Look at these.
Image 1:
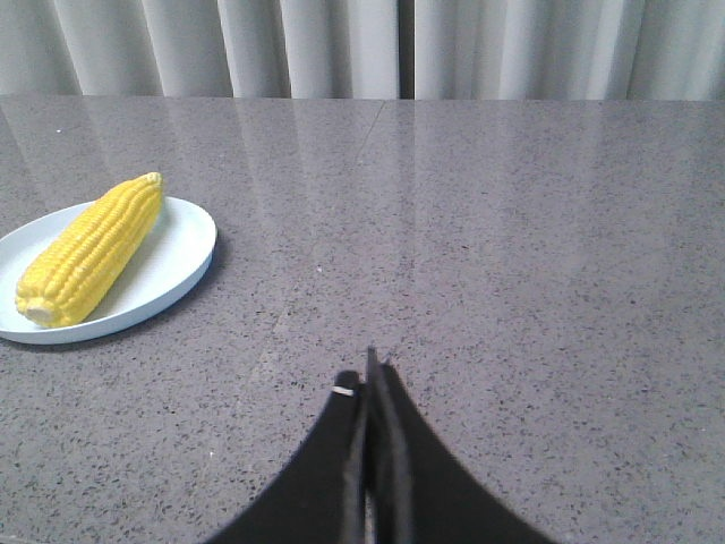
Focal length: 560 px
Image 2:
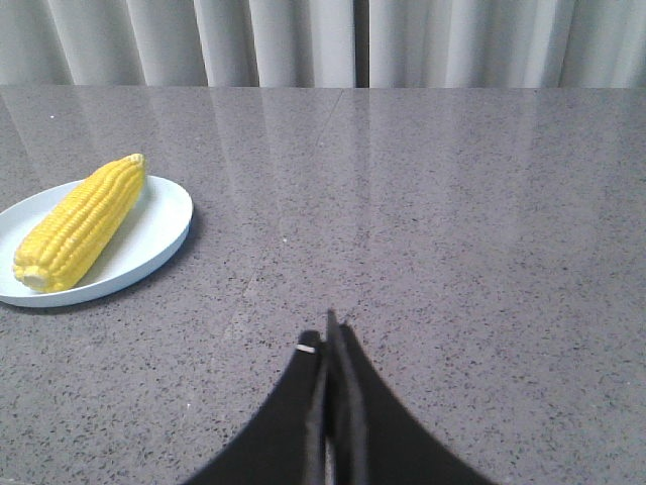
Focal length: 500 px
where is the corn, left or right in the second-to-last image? Left.
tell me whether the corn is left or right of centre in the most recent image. Left.
